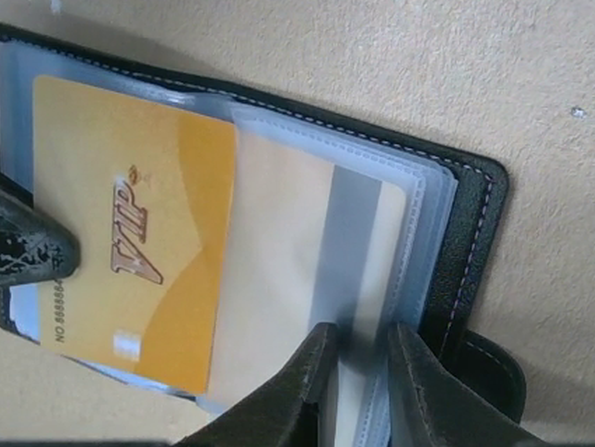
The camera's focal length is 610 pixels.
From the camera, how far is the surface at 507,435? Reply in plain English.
The surface at 507,435 appears at a camera distance of 7.6 centimetres.
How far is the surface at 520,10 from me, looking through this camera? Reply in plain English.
In this image, the depth of the surface at 520,10 is roughly 12.1 centimetres.
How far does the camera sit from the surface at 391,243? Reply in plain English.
The image puts the surface at 391,243 at a depth of 14.0 centimetres.
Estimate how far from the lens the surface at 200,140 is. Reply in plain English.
The distance from the camera to the surface at 200,140 is 15.7 centimetres.
